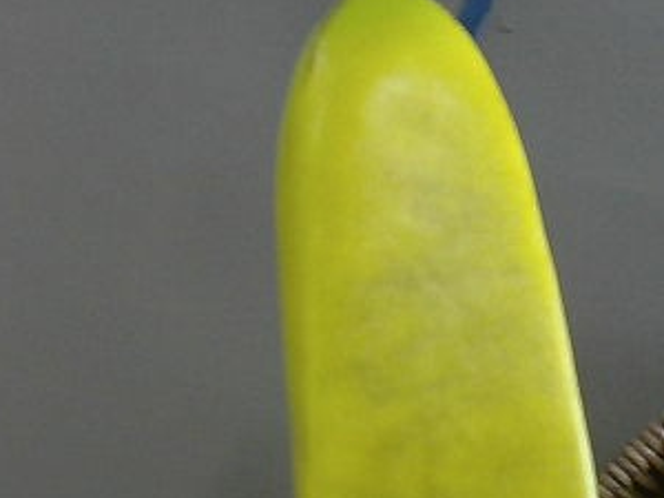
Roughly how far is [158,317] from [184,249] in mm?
25

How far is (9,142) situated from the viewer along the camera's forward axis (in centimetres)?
36.4

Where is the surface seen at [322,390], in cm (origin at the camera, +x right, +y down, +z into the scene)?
(-0.1, 1.7, 12.0)

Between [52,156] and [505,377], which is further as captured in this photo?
[52,156]

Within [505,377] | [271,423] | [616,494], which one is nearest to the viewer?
[505,377]

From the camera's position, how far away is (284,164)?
134 mm

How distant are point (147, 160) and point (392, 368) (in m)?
0.254

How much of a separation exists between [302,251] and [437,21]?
3.8 cm

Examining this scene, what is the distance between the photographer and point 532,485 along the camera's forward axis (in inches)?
4.45

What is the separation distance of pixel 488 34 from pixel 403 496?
0.255m

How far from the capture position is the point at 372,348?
11.8cm

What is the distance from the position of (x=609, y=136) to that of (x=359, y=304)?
0.236 meters

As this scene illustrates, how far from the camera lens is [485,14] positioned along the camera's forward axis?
344mm

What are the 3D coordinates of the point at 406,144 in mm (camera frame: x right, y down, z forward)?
(9, -13, 125)

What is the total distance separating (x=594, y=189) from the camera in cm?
33.4

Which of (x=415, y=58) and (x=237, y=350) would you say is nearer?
(x=415, y=58)

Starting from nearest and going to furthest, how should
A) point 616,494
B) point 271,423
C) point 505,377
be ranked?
point 505,377
point 616,494
point 271,423

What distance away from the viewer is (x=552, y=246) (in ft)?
1.097

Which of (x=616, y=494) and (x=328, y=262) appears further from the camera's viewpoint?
(x=616, y=494)

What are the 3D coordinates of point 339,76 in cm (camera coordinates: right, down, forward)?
(0.1, -2.2, 13.1)

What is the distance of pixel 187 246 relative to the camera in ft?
1.155

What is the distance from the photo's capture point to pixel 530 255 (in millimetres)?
123

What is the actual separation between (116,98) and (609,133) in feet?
0.552
